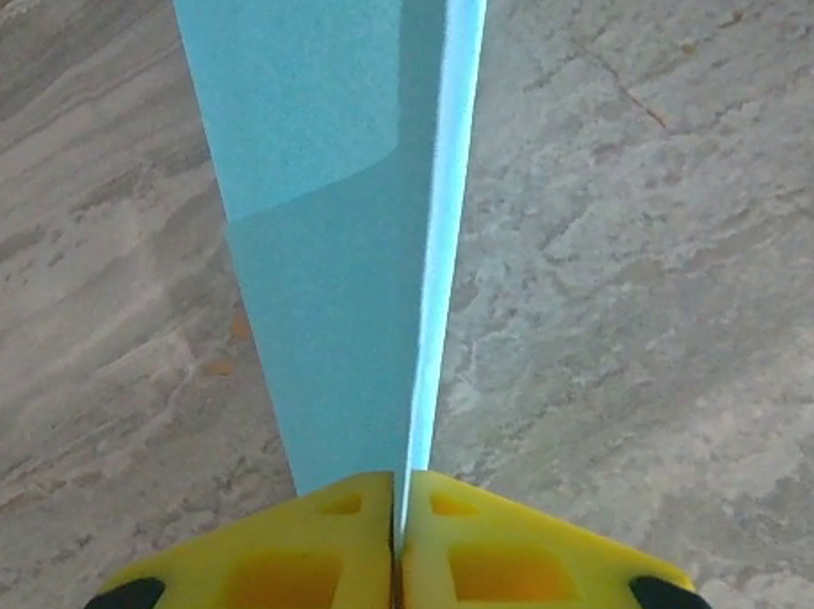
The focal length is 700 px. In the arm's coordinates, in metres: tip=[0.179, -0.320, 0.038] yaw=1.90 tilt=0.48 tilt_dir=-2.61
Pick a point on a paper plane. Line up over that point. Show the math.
Paper plane: at (323, 175)
Going straight down, the gripper lands at: (405, 476)
Gap right in the image ~ -0.014 m
Gap up in the image ~ 0.047 m
Image right, in the arm's axes = (cos(yaw), sin(yaw)) = (cos(1.90), sin(1.90)) = (-0.323, 0.946)
Image up, in the arm's axes = (-sin(yaw), cos(yaw)) = (-0.946, -0.323)
Move = gap right * image right + gap up * image up = -0.014 * (-0.323, 0.946) + 0.047 * (-0.946, -0.323) = (-0.040, -0.028) m
Goal = tip + move = (0.179, -0.320) + (-0.040, -0.028) = (0.139, -0.348) m
Distance to move = sqrt((-0.040)**2 + (-0.028)**2) = 0.049 m
Lined up before the move (within 0.02 m)? 0.049 >= 0.02, so no
